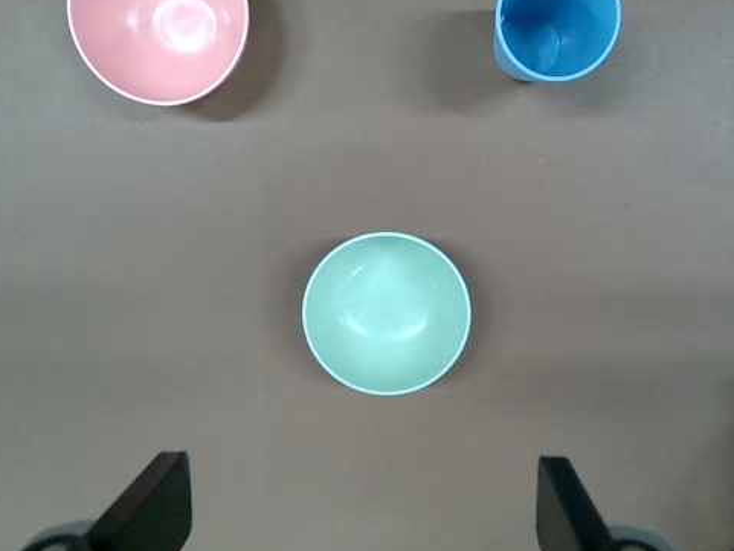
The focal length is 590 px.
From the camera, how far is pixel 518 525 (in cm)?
56.7

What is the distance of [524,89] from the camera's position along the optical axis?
0.488m

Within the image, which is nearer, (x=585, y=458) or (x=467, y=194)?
(x=467, y=194)

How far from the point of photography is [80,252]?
54.2cm

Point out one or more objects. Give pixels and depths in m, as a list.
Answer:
- green bowl (385, 310): 0.531 m
- blue cup (559, 14): 0.452 m
- pink bowl (159, 8): 0.485 m

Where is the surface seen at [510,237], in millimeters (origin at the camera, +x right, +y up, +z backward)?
(127, 34, -514)

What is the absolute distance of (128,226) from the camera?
534 mm

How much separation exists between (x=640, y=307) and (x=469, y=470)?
0.720 feet

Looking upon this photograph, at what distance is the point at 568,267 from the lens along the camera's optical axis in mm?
515

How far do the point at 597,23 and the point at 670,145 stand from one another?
0.483 feet

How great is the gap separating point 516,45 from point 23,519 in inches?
25.04

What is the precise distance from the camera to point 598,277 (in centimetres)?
51.4

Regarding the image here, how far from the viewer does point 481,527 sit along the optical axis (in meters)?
0.569

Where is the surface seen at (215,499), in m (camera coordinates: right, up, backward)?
(-0.143, -0.214, -0.581)

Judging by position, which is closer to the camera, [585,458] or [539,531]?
[539,531]

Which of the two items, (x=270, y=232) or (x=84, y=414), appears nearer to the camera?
(x=270, y=232)

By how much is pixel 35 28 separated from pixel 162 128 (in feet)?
0.433

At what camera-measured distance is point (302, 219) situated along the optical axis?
524 millimetres
